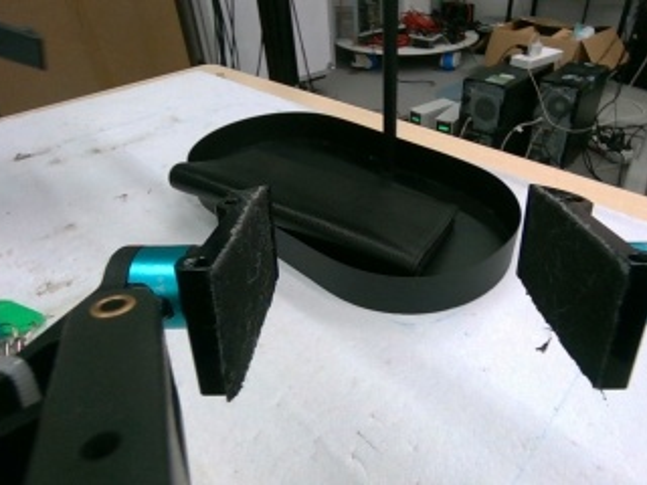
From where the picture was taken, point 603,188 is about 37.5 centimeters away.
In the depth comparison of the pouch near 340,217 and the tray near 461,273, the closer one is the tray.
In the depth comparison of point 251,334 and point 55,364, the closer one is point 55,364.
